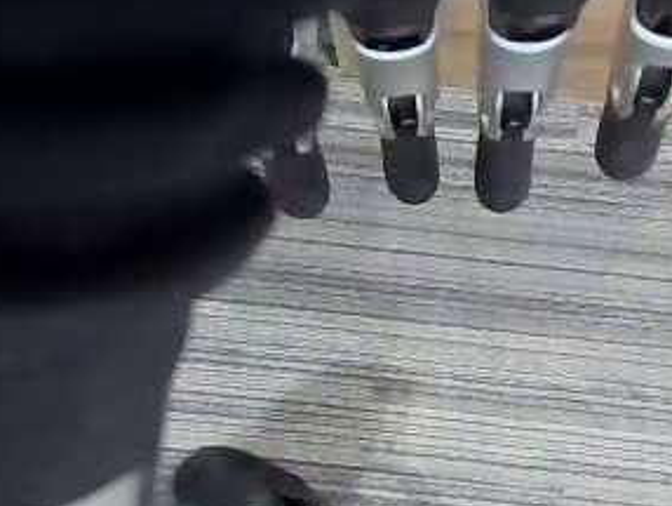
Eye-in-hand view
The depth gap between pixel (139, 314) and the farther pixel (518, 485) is 48.1 cm.
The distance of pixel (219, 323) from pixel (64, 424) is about 54.5 cm.
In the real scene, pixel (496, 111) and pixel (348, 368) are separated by 43.4 cm, point to point.
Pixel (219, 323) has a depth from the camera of 61.3 cm.
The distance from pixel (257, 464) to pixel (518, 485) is 20.1 cm.
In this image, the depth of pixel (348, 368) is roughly 59.4 cm.
